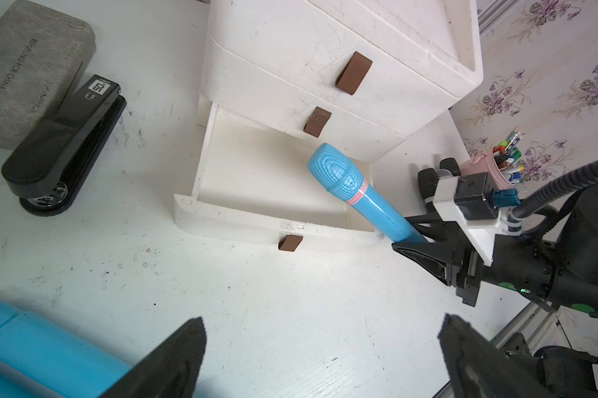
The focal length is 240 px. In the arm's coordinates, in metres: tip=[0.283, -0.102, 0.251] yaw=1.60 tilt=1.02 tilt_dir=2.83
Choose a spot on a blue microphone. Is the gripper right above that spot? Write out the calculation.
Blue microphone: at (358, 191)
Spot straight below the gripper: (228, 323)
Offset right in the image ≈ 0.095 m
Offset up in the image ≈ 0.122 m
Image right, in the arm's axes = (cos(yaw), sin(yaw)) = (cos(1.60), sin(1.60)) = (-0.029, 1.000)
Image up, in the arm's axes = (-sin(yaw), cos(yaw)) = (-1.000, -0.029)
Move = offset right * image right + offset up * image up = 0.095 * (-0.029, 1.000) + 0.122 * (-1.000, -0.029) = (-0.125, 0.091) m
Goal = tip + move = (0.283, -0.102) + (-0.125, 0.091) = (0.158, -0.011) m
Length of the move = sqrt((-0.125)^2 + 0.091^2) = 0.155 m
Lined up (within 0.02 m)? 0.155 >= 0.02, so no
